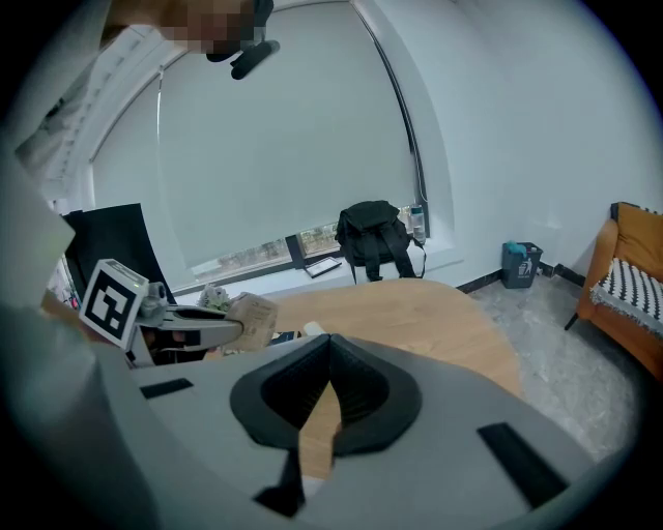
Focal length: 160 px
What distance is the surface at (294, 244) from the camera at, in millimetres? ~958 millimetres
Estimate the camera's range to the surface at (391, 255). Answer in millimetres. ~739 millimetres
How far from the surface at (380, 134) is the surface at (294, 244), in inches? ~34.1 inches
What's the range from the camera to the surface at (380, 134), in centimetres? ~77.2 centimetres
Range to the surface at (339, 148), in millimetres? ~787 millimetres
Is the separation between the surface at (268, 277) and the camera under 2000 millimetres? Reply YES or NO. YES
